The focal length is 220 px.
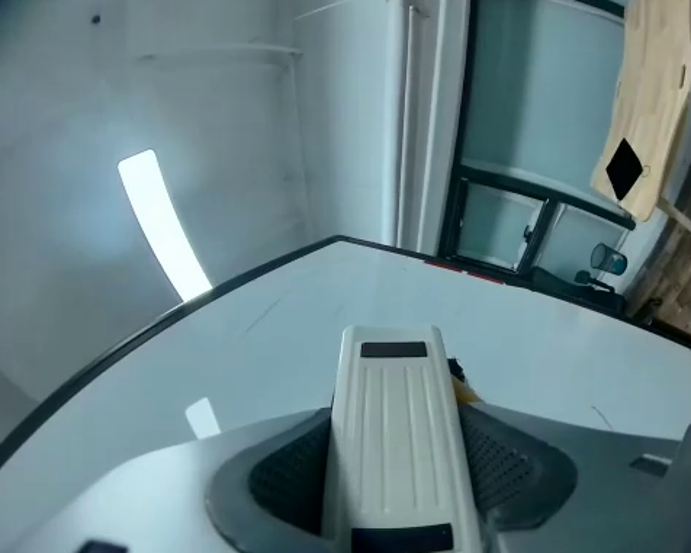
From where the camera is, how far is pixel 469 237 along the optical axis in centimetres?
198.9

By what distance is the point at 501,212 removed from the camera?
66.68 inches

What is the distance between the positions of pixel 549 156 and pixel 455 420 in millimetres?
2183

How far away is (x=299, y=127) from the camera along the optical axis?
6.018ft

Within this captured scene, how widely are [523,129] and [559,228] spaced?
92.0 cm

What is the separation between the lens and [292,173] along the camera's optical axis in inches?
83.57

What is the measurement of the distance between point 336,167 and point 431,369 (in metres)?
2.047

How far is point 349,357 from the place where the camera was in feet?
0.292

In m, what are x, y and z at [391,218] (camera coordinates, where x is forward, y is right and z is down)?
(1.490, 0.307, -0.409)

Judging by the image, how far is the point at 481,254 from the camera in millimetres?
2012

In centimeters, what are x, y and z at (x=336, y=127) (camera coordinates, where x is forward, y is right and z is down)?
(165.2, -11.1, -121.1)

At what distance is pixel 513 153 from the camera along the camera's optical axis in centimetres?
137.8

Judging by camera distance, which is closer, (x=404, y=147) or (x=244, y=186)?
(x=404, y=147)

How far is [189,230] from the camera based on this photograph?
1562 mm

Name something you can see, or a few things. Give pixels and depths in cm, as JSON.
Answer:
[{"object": "eraser", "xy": [392, 452], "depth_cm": 5.9}]

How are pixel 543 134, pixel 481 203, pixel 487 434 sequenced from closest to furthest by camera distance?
pixel 487 434, pixel 543 134, pixel 481 203

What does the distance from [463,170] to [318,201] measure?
1.386 metres

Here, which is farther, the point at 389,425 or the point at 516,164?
the point at 516,164
